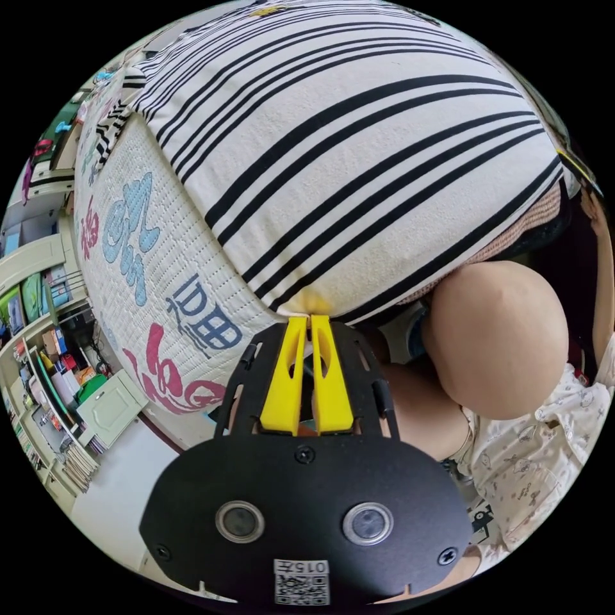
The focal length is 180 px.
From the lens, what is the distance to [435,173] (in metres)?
0.106

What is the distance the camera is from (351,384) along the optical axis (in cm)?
7.5

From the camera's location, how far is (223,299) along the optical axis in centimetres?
19.1

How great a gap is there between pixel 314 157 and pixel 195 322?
8.97 inches

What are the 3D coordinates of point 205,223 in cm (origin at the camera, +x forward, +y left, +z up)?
(16.8, 11.9, 10.2)

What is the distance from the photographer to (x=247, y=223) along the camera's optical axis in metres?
0.150

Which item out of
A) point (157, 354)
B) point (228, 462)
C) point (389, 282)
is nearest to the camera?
point (228, 462)

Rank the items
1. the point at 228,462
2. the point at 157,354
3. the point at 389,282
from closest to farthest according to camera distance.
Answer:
1. the point at 228,462
2. the point at 389,282
3. the point at 157,354

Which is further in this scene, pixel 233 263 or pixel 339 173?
pixel 233 263

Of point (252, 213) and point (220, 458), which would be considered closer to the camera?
point (220, 458)

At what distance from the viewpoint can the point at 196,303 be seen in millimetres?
196

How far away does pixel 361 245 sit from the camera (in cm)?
14.5

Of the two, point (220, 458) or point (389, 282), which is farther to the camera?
point (389, 282)

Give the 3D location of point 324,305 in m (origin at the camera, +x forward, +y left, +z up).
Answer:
(0.179, -0.013, 0.007)

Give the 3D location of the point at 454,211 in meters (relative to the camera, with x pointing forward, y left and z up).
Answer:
(0.117, -0.132, 0.094)

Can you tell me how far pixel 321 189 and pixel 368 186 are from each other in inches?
1.53

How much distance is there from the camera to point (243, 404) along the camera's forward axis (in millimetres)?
65

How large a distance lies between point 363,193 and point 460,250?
0.113 metres

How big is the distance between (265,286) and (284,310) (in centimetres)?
3.3

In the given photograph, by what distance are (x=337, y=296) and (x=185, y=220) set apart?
7.91 inches

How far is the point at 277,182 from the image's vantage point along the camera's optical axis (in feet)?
0.430

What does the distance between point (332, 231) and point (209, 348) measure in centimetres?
21.0

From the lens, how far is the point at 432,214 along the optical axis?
0.403 ft
